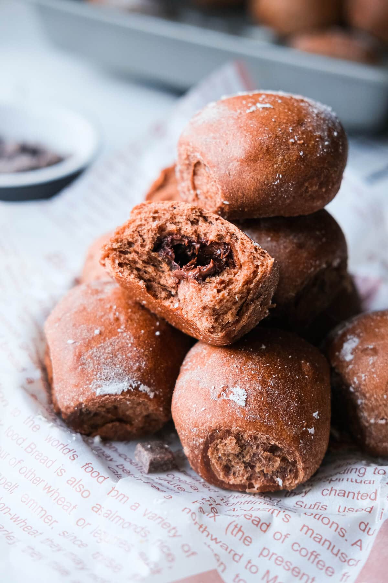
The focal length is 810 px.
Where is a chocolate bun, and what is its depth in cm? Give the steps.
Location: (192, 270)
Endpoints: (117, 230), (267, 309)
Span in pixels = √((267 - 117)² + (309 - 230)²) = 170 px
Physical span ≈ 6.2 cm
Depth = focal length × physical span / span in pixels = 810 × 6.2 / 170 = 29.5 cm
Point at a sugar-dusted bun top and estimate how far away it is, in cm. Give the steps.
Location: (262, 155)
Endpoints: (178, 163), (347, 150)
Span in pixels = √((347 - 178)² + (163 - 150)²) = 169 px
Physical span ≈ 6.4 cm
Depth = focal length × physical span / span in pixels = 810 × 6.4 / 169 = 30.7 cm
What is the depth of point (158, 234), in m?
0.300
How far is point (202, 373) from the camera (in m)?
0.300
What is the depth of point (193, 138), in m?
0.313
